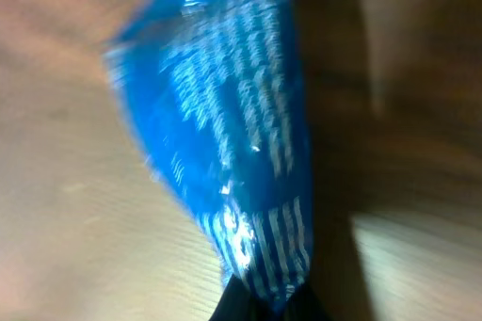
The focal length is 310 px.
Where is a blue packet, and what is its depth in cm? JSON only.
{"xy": [206, 80], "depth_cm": 7.0}
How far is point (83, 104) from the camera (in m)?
0.118
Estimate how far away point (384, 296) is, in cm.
10.3
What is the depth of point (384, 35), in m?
0.073
